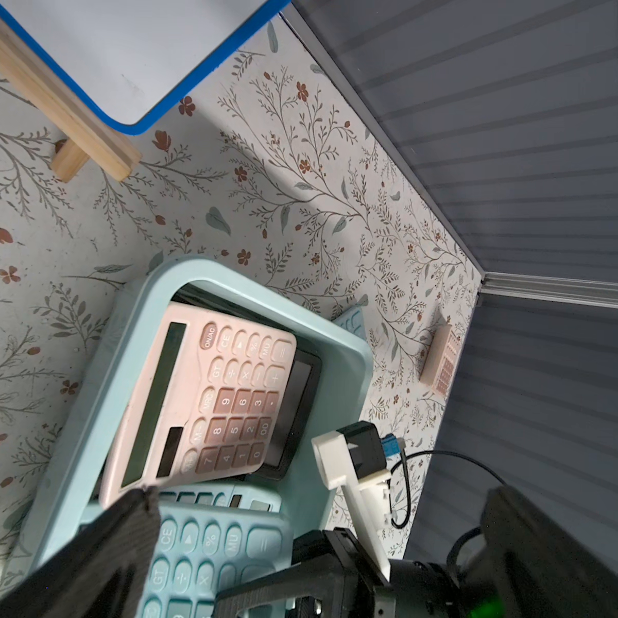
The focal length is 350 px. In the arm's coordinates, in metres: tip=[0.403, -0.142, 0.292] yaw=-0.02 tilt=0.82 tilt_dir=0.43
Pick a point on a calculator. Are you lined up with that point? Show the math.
Calculator: at (194, 430)
Where the gripper would land if lowered straight down: (141, 377)
Gap right in the picture ≈ 0.037 m
Gap up in the picture ≈ -0.050 m
Picture right, in the arm's axes = (cos(yaw), sin(yaw)) = (cos(-0.02), sin(-0.02)) = (1.000, -0.020)
Picture up, in the arm's axes = (-sin(yaw), cos(yaw)) = (0.020, 1.000)
Move = gap right · picture right + gap up · picture up = 0.037 · (1.000, -0.020) + (-0.050) · (0.020, 1.000) = (0.036, -0.051) m
Goal = tip + move = (0.403, -0.142) + (0.036, -0.051) = (0.439, -0.193) m
Length of the move = √(0.036² + (-0.051)²) = 0.062 m
Lined up (within 0.02 m)? 0.062 ≥ 0.02, so no
